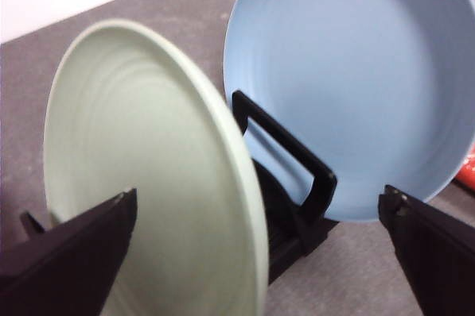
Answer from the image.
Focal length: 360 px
Give the horizontal offset in the image from the fingertips to the plate near 358,44. Measure in inches.
Answer:
For the plate near 358,44: 2.6 inches right.
Looking at the wrist camera feed, what's the up/down separation between the plate near 358,44 and the gripper's pointing line? Measure in inches.
Answer:
That's 1.4 inches up, gripper frame.
how far forward along the tool axis is the plate near 358,44 relative to the finger tips
Measure in inches.
Answer:
5.8 inches along the approach axis.
